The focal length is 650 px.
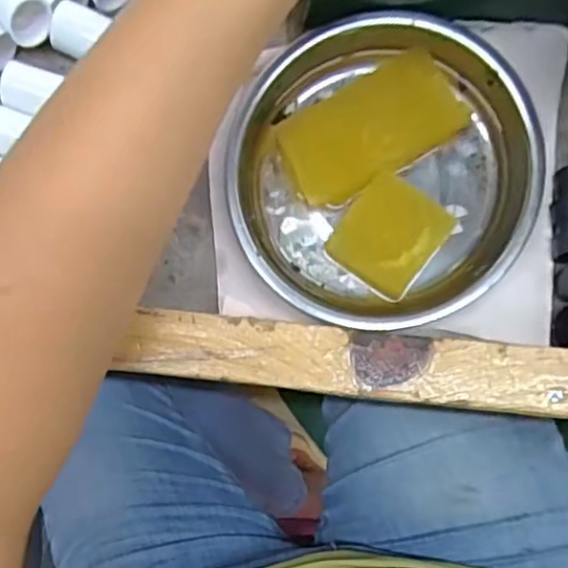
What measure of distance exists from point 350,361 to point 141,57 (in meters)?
0.145

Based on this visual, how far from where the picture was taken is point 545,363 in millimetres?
291

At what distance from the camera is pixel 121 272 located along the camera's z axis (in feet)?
0.744

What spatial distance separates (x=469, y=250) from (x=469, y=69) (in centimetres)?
7.7

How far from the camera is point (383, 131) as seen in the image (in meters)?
0.310

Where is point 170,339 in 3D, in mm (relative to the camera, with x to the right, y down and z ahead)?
(-50, 25, 280)

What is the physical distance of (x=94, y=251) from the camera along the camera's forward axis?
0.706 feet

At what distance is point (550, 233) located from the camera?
0.319 metres

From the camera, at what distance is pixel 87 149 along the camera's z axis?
0.208 m

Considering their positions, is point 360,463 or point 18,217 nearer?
point 18,217

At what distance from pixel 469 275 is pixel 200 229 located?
4.84 inches

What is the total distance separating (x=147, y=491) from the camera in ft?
1.412

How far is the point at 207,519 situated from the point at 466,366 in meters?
0.228

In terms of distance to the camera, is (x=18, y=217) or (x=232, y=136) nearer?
(x=18, y=217)

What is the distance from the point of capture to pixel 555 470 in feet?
1.354

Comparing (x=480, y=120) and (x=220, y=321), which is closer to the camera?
(x=220, y=321)

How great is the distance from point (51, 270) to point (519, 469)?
310 mm

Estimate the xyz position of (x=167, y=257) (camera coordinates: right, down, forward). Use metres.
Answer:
(-0.056, -0.010, 0.310)

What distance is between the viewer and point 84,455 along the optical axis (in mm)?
443

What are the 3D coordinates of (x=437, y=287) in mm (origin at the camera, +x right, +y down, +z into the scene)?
(67, 5, 309)

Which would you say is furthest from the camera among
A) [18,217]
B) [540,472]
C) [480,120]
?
[540,472]

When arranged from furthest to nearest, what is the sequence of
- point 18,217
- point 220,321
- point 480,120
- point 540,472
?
point 540,472 → point 480,120 → point 220,321 → point 18,217

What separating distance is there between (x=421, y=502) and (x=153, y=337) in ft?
0.722
